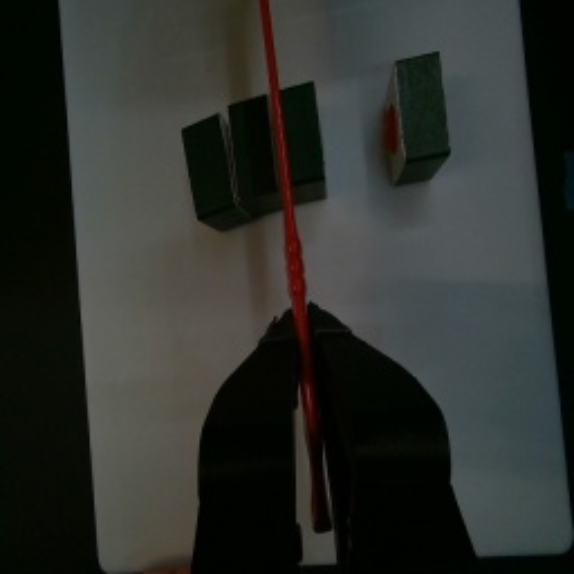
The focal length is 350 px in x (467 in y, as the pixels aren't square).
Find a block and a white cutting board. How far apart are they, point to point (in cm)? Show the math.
Block: pixel (218, 205), depth ~ 17.0 cm
White cutting board: pixel (445, 276), depth ~ 18.8 cm
Offset in the image plane ~ 12.1 cm
Depth offset = 18.8 - 17.0 = 1.8 cm
Distance = sqrt(offset in the image plane**2 + depth offset**2) = sqrt(12.1**2 + 1.8**2) = 12.2 cm
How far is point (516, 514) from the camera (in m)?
0.183
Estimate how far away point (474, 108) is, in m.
0.187
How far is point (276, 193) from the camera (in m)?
0.169
